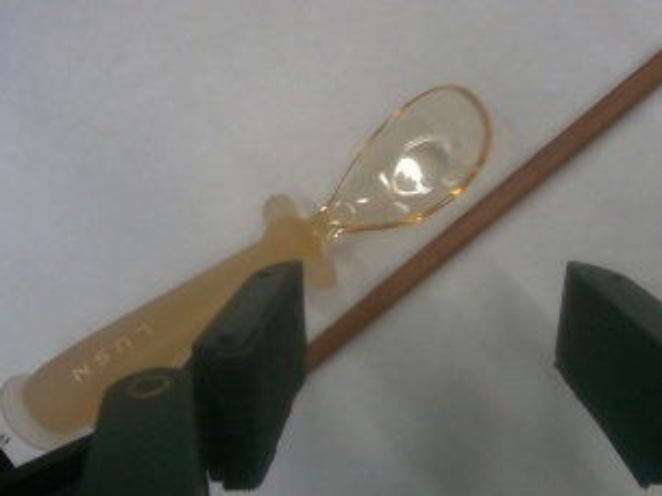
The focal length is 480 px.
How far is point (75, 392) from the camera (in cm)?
10.7
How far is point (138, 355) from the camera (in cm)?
10.9
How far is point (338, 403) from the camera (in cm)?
12.2
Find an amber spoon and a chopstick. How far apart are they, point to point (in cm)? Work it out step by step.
Amber spoon: pixel (408, 177), depth ≈ 12.7 cm
Chopstick: pixel (538, 164), depth ≈ 12.6 cm
Offset across the image ≈ 3.5 cm
Depth offset = 12.7 - 12.6 = 0.1 cm
Straight-line distance = √(offset across the image² + depth offset²) = √(3.5² + 0.1²) = 3.5 cm
